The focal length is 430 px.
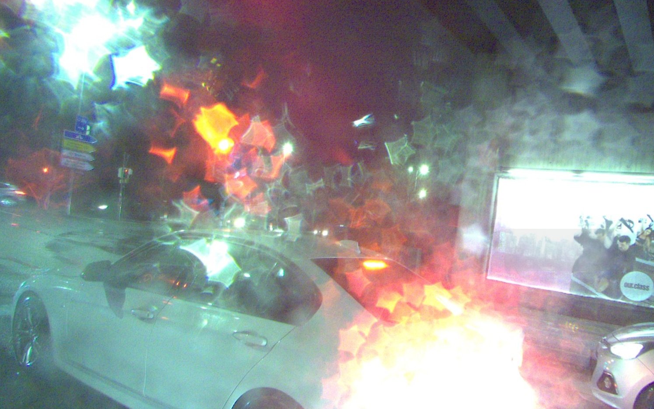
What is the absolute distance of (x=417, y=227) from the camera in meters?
15.9

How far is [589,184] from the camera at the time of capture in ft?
30.7

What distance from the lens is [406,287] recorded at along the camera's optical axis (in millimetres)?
3128

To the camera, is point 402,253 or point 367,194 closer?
point 402,253

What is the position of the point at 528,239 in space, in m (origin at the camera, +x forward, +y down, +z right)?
(9.95, 0.80, 4.85)

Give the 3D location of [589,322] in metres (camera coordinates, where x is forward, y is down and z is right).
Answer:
(8.80, 2.47, 5.73)

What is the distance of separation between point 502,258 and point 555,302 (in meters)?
1.56

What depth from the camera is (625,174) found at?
854cm

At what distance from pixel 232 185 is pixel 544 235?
8.52m

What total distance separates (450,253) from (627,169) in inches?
212

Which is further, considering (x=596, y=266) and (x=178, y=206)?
(x=178, y=206)

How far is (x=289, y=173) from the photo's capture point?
7637 centimetres

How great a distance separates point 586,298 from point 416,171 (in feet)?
89.8

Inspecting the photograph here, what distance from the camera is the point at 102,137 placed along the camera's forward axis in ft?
88.2

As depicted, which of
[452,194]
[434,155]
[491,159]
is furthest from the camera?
[434,155]

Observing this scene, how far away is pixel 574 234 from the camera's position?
9447 millimetres

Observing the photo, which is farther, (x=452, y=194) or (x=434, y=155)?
(x=434, y=155)

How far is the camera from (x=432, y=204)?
1733 cm

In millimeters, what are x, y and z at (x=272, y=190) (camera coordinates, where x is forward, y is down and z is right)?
(68855, -2079, -8355)

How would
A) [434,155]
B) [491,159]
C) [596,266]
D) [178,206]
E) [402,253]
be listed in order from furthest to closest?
[178,206] → [434,155] → [402,253] → [491,159] → [596,266]

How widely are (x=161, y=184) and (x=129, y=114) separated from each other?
12615 mm

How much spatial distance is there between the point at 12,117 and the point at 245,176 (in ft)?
158

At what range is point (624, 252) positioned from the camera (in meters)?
8.82
